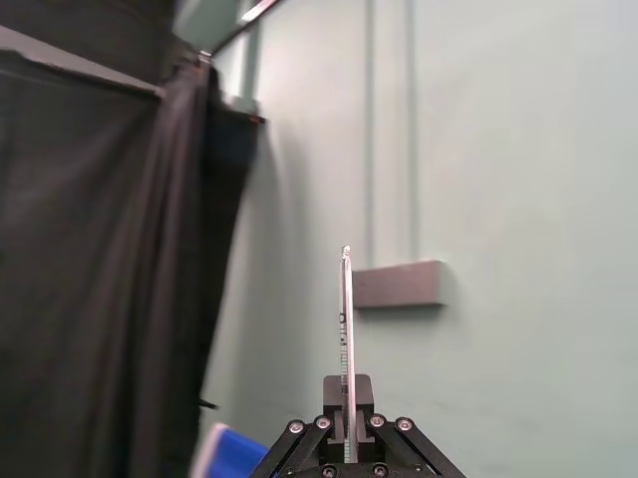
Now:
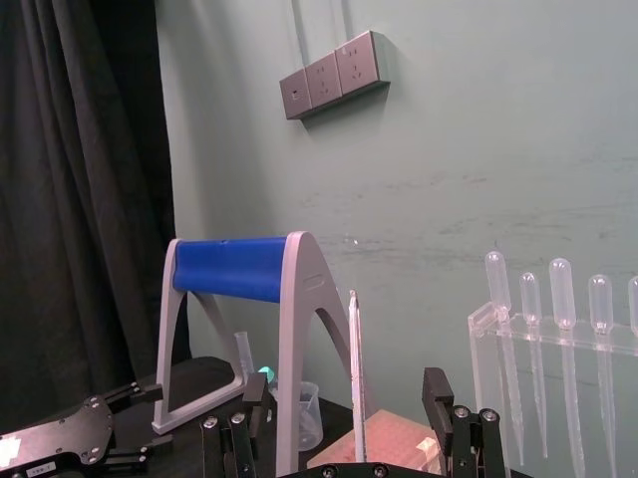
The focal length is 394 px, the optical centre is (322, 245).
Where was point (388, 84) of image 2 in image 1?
[442, 305]
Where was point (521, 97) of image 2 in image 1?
[574, 358]
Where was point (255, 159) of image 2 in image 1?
[302, 330]
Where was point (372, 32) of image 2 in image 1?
[437, 261]
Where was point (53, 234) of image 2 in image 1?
[97, 362]
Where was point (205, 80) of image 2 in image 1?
[273, 247]
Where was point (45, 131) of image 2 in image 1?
[127, 270]
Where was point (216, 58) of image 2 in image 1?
[288, 233]
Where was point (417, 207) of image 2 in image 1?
[458, 432]
